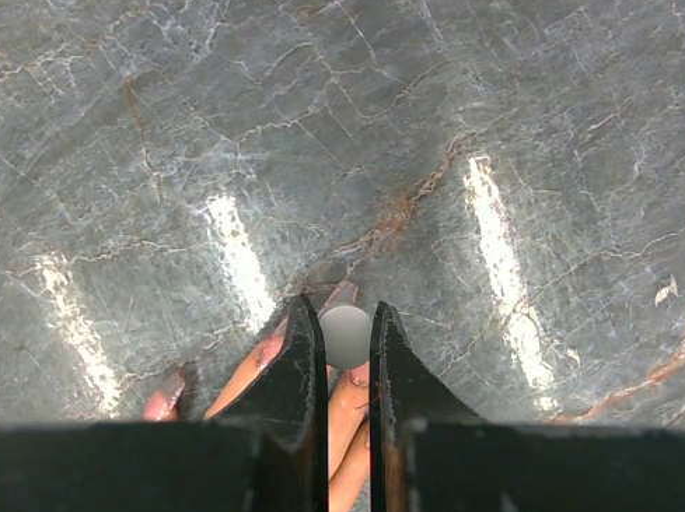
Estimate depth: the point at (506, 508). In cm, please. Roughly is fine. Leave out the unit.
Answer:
3
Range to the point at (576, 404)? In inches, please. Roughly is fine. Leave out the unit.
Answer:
8
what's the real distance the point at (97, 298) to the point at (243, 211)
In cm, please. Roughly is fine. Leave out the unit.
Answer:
7
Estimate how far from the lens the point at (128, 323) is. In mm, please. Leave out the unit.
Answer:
213
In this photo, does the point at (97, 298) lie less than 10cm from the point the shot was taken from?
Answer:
No
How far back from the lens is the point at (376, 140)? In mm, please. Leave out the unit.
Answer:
181
